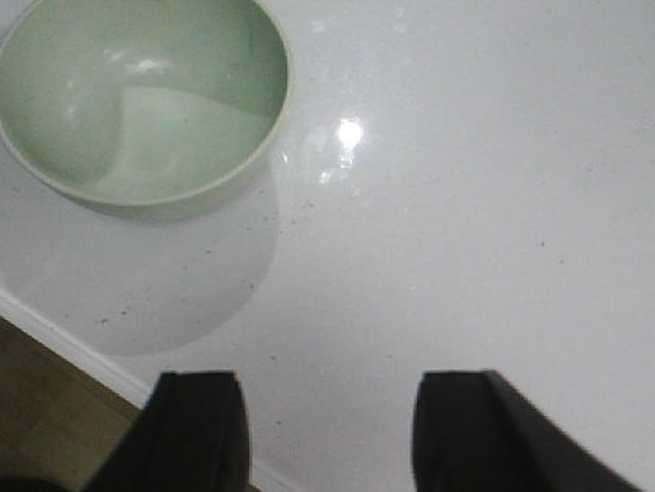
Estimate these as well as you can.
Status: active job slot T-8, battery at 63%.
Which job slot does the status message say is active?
The active job slot is T-8.
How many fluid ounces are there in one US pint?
16 fluid ounces
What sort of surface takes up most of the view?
A shiny white tabletop
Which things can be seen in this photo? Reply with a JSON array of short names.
["pale green bowl", "white tabletop", "two dark gripper fingers", "brown floor"]
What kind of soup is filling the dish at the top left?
There is no soup, as the dish at the top left looks empty.
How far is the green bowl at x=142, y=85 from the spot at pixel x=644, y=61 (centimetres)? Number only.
28
